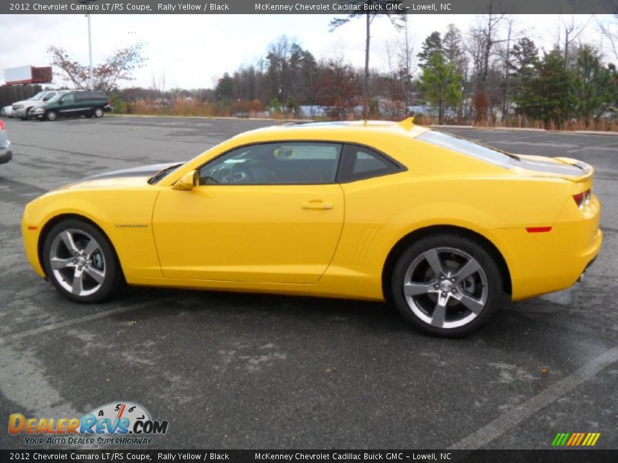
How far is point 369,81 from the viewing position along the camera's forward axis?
31641 mm

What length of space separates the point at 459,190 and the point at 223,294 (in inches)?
87.2

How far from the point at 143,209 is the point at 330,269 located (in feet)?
4.98

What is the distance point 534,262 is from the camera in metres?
3.82

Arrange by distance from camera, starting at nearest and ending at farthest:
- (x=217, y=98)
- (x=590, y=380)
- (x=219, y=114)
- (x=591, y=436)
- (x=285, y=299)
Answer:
(x=591, y=436)
(x=590, y=380)
(x=285, y=299)
(x=219, y=114)
(x=217, y=98)

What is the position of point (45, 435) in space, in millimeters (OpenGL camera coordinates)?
(-1361, -1055, -3062)

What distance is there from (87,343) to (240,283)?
114 cm

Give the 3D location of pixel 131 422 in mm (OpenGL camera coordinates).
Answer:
(-949, -1018, -3164)

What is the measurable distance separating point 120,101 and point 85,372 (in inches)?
1604

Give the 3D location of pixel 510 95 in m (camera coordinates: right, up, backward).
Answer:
(9.31, 6.30, -27.45)

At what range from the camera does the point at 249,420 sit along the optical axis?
3129 mm

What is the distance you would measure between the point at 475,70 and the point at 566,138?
743 inches

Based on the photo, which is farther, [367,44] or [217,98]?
[217,98]

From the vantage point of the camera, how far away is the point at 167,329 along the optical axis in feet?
14.3

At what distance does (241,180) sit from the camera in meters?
4.45

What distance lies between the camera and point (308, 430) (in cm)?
302

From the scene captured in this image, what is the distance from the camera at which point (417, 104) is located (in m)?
26.3

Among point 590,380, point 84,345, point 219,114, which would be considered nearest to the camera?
point 590,380

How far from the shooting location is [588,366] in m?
3.62

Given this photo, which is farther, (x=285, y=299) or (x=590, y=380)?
(x=285, y=299)

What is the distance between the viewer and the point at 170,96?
48281 millimetres

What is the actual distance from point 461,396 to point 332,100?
24.5 metres

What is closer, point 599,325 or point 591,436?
point 591,436
